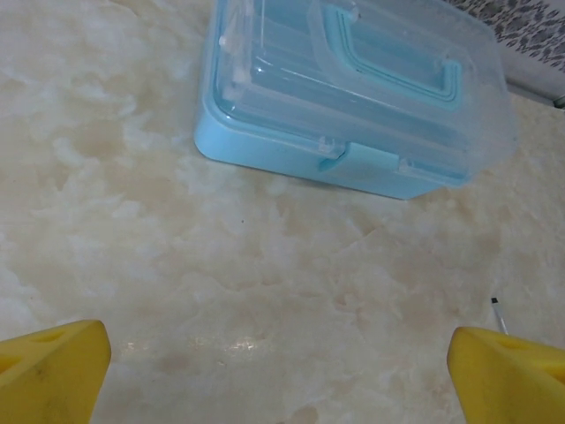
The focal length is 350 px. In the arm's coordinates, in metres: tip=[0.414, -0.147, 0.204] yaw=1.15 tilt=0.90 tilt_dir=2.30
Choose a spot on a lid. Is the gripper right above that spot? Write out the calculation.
Lid: pixel (399, 79)
Where the gripper would land: (161, 339)
Gap right in the image ≈ 0.125 m
Gap up in the image ≈ 0.179 m
Image right, in the arm's axes = (cos(yaw), sin(yaw)) = (cos(1.15), sin(1.15)) = (0.408, 0.913)
Image up, in the arm's axes = (-sin(yaw), cos(yaw)) = (-0.913, 0.408)
Move = gap right · image right + gap up · image up = 0.125 · (0.408, 0.913) + 0.179 · (-0.913, 0.408) = (-0.112, 0.187) m
Target = tip + move = (0.414, -0.147) + (-0.112, 0.187) = (0.302, 0.040) m
Length of the move = √((-0.112)² + 0.187²) = 0.218 m
Lined up (within 0.02 m)? 0.218 ≥ 0.02, so no
